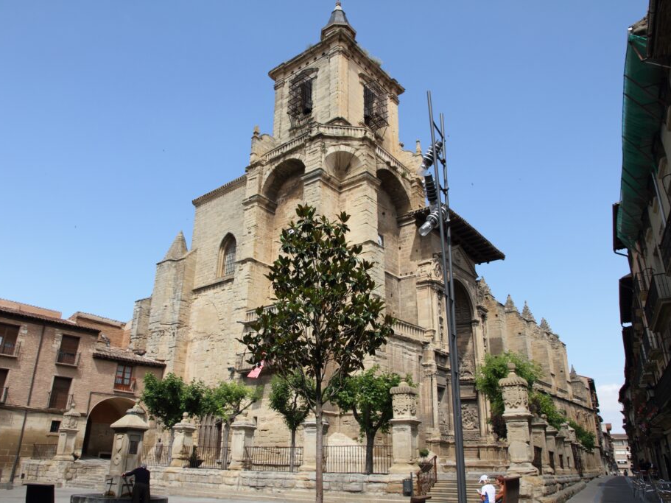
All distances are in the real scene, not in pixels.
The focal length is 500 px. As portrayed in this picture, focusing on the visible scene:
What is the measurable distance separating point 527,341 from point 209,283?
24.2 meters

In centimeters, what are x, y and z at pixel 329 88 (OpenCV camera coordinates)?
(-32, -860, 2639)

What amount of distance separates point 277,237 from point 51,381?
1234cm

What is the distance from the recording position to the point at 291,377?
15.2 metres

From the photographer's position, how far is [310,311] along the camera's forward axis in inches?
361

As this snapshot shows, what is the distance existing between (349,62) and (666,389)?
21168 mm

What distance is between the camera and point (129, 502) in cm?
817

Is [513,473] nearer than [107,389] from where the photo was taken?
Yes

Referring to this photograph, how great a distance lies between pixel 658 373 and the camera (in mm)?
16988

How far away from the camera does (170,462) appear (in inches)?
667

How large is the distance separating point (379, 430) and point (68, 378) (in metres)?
15.3

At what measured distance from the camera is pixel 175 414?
2086cm

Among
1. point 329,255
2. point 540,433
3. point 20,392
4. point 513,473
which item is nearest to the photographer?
point 329,255

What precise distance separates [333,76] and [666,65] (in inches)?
760

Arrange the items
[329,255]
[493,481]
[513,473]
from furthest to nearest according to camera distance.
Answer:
1. [493,481]
2. [513,473]
3. [329,255]

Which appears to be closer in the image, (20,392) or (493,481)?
(493,481)

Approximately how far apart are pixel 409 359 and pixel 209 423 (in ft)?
31.4

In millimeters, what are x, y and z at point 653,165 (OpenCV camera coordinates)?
(7572, -2055, 12165)

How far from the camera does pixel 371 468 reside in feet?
45.1

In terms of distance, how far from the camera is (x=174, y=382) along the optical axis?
20700mm

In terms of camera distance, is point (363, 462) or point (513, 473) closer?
point (513, 473)

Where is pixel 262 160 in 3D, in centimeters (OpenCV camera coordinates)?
(-378, -474, 2590)

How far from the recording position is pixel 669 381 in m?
13.1
